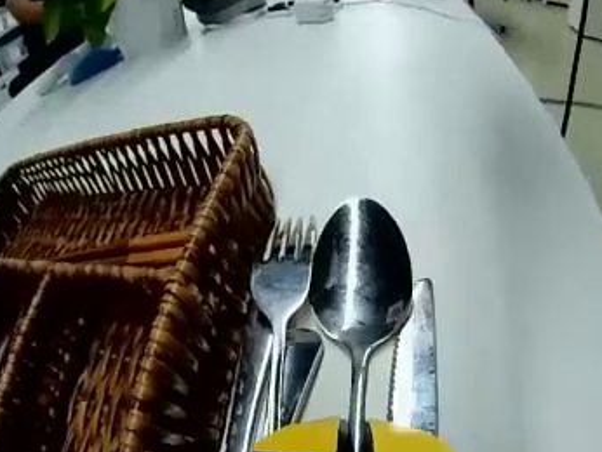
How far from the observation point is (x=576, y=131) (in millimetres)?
1318

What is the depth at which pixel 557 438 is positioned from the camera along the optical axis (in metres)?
0.092

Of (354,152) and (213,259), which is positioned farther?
(354,152)

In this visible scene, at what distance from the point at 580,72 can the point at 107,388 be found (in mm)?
2655

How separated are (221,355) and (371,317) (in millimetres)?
59

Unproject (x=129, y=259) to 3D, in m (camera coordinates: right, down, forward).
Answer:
(-0.093, 0.017, 0.182)

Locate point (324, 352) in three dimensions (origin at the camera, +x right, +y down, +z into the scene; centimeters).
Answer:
(0.8, 4.9, 13.7)

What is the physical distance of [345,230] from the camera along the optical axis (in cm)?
15.0

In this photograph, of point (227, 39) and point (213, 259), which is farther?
point (227, 39)

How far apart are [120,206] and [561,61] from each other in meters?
2.652

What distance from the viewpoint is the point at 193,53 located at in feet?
1.521

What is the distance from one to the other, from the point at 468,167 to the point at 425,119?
6.0 centimetres

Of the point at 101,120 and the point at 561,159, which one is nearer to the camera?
the point at 561,159

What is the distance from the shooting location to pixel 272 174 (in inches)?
8.92

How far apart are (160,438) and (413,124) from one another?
231mm

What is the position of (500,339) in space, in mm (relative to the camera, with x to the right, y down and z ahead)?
(78, 46, 126)

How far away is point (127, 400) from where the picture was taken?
0.440ft

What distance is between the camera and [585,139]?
4.165 feet

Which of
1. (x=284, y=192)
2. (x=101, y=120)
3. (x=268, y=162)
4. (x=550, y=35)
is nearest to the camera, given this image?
(x=284, y=192)

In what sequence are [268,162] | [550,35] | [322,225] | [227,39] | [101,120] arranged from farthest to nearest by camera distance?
[550,35], [227,39], [101,120], [268,162], [322,225]

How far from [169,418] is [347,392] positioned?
0.066 meters

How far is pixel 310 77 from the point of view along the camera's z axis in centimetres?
31.9

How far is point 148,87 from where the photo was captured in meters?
0.407
